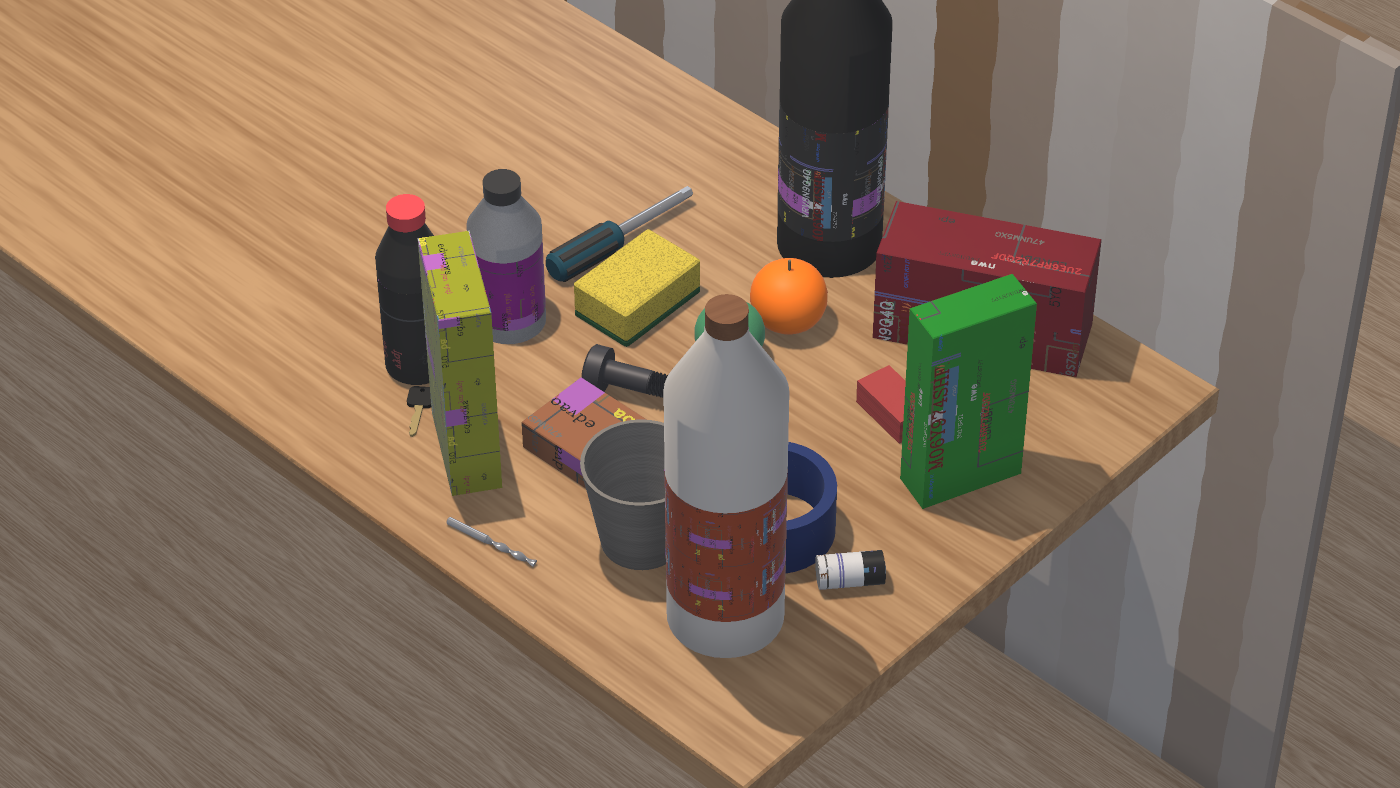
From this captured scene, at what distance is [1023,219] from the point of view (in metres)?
3.031

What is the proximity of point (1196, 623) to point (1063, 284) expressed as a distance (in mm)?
638

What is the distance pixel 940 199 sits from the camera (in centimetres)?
310.1

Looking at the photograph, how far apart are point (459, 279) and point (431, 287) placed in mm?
22

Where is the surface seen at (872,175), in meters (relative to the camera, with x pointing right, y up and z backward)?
(0.139, 0.177, -2.719)

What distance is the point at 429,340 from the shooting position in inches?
101.47

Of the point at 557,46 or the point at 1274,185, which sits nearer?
the point at 1274,185

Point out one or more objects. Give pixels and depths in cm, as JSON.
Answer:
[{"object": "block", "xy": [884, 399], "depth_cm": 264.4}, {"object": "box", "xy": [981, 254], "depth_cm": 266.0}]

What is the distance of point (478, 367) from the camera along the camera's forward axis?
2.513 metres

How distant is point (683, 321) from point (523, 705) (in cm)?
75.1

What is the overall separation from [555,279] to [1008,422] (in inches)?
16.74

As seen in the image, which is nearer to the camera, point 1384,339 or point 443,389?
point 443,389

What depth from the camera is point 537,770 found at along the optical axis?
331.5 centimetres

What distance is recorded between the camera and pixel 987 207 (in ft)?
10.033

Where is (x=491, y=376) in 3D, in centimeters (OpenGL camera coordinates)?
(-15.6, 1.3, -252.3)

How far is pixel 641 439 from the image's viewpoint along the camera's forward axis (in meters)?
2.548

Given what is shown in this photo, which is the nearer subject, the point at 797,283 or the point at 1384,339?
the point at 797,283

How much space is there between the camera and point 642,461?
2560 millimetres
